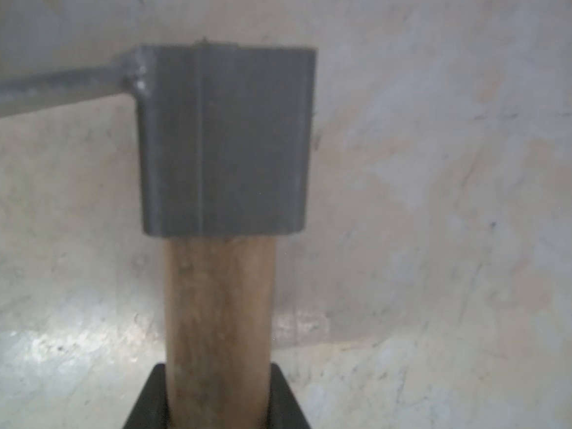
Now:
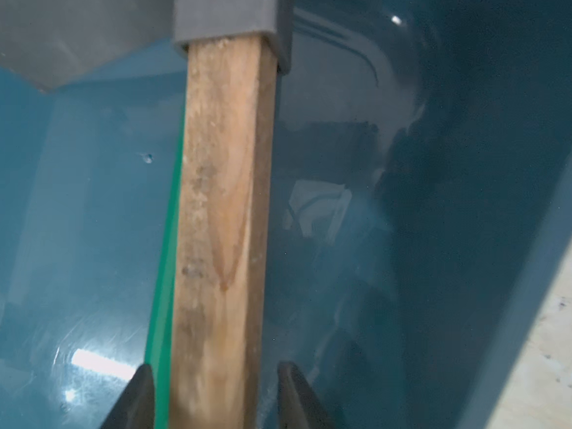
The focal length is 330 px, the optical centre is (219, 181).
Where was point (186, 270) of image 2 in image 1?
moved
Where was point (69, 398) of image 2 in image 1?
out of view
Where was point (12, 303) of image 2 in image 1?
out of view
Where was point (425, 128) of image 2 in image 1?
out of view
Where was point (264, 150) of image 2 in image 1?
moved
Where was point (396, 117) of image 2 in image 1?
out of view
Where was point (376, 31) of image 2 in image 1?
out of view
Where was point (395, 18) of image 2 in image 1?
out of view
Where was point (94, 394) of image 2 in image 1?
out of view
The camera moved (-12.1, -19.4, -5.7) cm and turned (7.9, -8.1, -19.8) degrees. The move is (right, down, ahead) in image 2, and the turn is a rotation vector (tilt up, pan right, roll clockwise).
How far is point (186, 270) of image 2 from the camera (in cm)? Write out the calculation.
Same point in image 1: it moved, so can't triangulate
Depth by eye ≈ 8.3 cm
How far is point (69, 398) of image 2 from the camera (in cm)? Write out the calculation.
Same point in image 1: out of view, so can't triangulate
Depth by eye ≈ 17.7 cm
